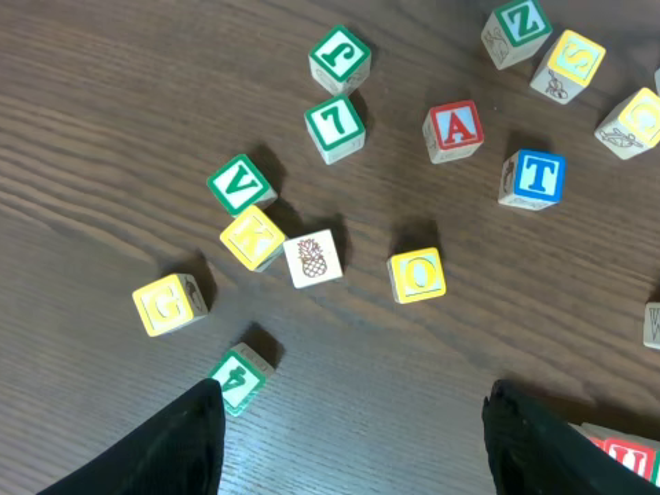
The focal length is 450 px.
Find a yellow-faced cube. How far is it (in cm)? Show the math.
Location: (169, 301)
Endpoints: (159, 281), (180, 327)
Size in pixels = sqrt((180 - 159)**2 + (327 - 281)**2) = 51 px
Real size ~ 3.1 cm
Depth = focal length * real size / size in pixels = 450 * 3.1 / 51 = 27.4 cm
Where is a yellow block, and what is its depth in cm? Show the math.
Location: (252, 238)
Endpoints: (235, 220), (272, 256)
Size in pixels = sqrt((272 - 235)**2 + (256 - 220)**2) = 52 px
Real size ~ 3.2 cm
Depth = focal length * real size / size in pixels = 450 * 3.2 / 52 = 27.7 cm
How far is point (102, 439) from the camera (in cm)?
29.3
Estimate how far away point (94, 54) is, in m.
0.318
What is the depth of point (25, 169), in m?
0.310
